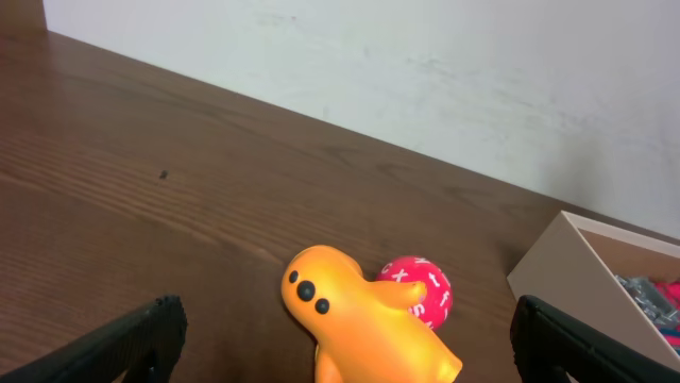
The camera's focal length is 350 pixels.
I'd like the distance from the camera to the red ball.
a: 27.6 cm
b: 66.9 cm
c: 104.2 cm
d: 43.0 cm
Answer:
a
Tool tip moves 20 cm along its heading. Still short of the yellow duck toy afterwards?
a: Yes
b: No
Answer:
b
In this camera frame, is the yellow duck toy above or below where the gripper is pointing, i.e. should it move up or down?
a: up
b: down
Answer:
b
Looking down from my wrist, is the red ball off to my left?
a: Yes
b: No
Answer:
b
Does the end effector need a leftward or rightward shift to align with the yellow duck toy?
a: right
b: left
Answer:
a
